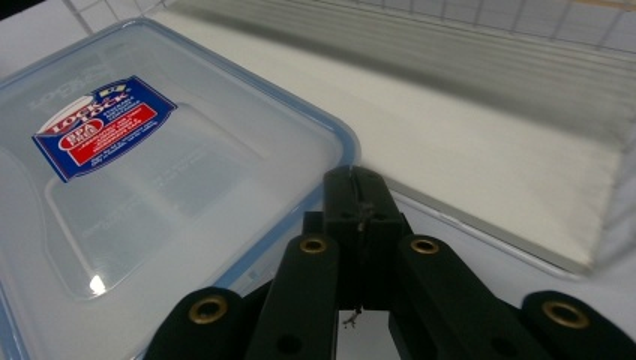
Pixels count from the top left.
Q1. From the camera, how far is point (596, 204) in centimeters? Leave out the unit.
A1. 14.7

Q2. Can you tell how far point (17, 162) is from the camera in centimeters? Leave out the unit.
A2. 21.2

Q3. What's the range from the camera to point (618, 299) in centimeters? Leave out the unit.
A3. 13.5

Q4. distance from point (618, 299) to point (410, 167) in centimeters? Leave out the unit.
A4. 10.2

